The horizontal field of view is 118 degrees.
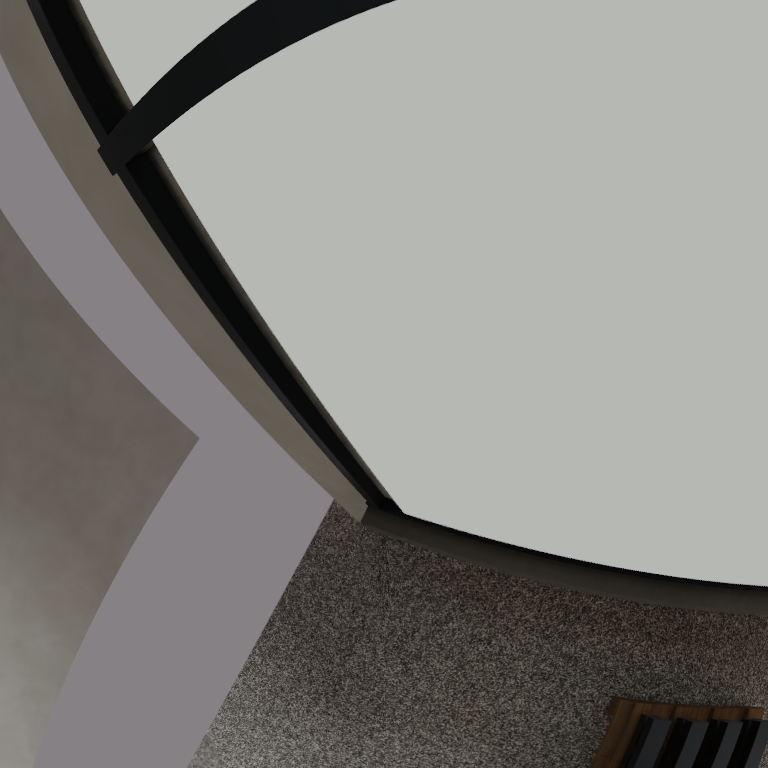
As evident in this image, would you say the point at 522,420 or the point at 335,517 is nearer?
the point at 522,420

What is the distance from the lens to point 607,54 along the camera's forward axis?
170 millimetres

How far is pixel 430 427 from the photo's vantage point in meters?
0.761

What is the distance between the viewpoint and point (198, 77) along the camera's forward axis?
12.24 inches

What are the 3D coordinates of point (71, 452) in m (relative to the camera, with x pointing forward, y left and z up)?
(2.284, 2.583, -0.566)

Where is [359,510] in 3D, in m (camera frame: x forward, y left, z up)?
(2.018, 0.138, -0.713)

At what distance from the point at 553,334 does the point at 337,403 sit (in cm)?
54.8

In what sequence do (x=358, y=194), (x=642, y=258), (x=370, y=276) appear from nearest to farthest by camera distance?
(x=642, y=258) < (x=358, y=194) < (x=370, y=276)

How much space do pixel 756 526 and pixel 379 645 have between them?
76.70 inches

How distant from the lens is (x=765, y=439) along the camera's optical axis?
349 millimetres

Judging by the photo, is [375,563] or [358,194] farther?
[375,563]

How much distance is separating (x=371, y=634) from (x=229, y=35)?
7.975 ft

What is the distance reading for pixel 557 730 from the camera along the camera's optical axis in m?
1.150

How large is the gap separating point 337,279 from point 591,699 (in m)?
2.192

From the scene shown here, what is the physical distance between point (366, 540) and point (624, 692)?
183.3cm

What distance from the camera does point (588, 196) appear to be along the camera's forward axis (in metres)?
0.280

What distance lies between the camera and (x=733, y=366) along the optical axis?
31.4 centimetres

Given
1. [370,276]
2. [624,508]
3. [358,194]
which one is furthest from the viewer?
[624,508]

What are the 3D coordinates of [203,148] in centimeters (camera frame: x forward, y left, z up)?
(41.1, 25.5, 33.3)

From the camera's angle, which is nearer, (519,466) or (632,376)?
(632,376)

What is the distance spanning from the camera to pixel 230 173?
1.426ft

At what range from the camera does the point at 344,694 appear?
1.613 m

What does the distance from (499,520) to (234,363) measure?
954mm
